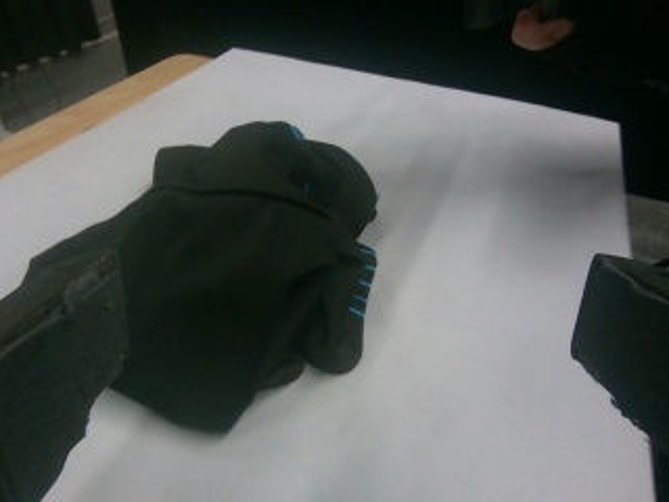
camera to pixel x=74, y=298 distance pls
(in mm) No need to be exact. About 70 mm from the camera.
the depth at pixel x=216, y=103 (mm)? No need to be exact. The depth is 511 mm.
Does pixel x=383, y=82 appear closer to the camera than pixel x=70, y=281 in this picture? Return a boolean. False
